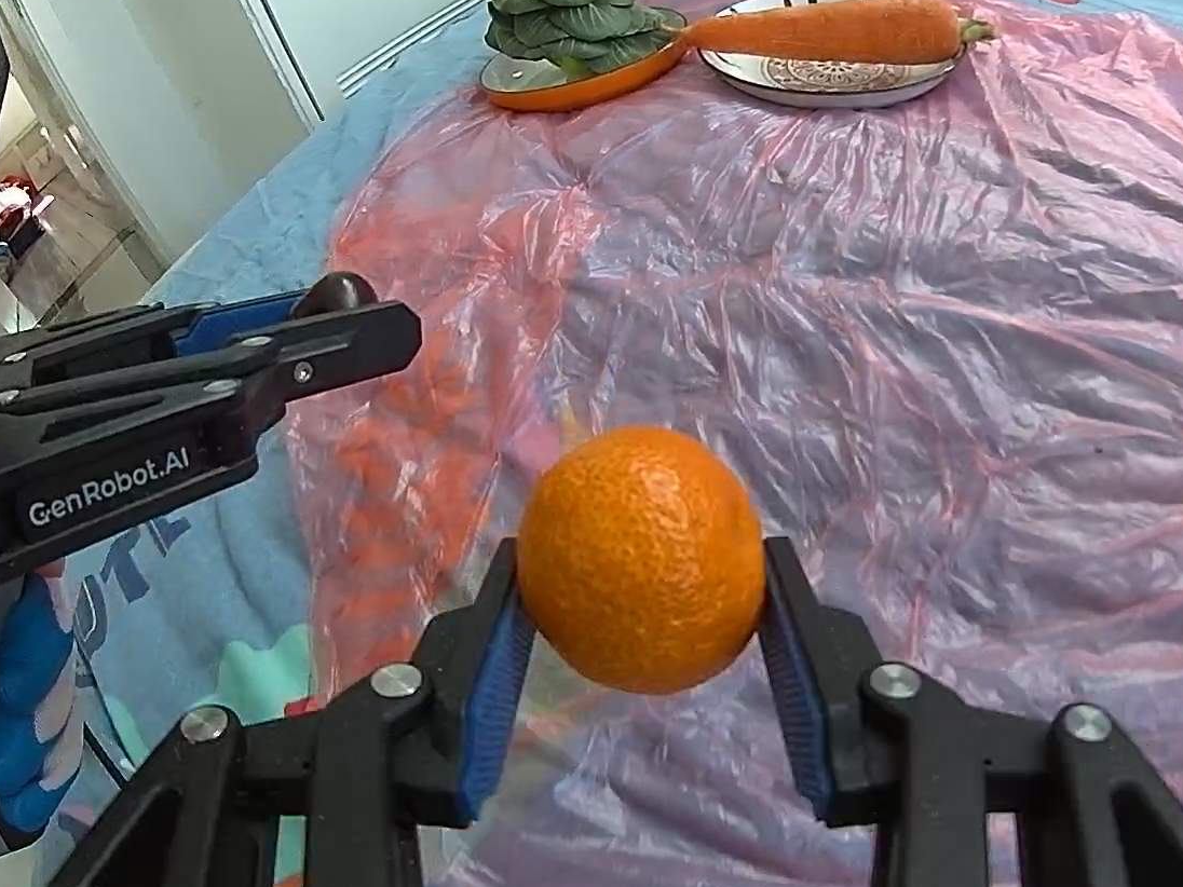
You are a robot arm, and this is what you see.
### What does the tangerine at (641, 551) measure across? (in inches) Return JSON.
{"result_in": 1.5}

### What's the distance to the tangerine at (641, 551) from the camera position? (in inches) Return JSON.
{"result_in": 3.7}

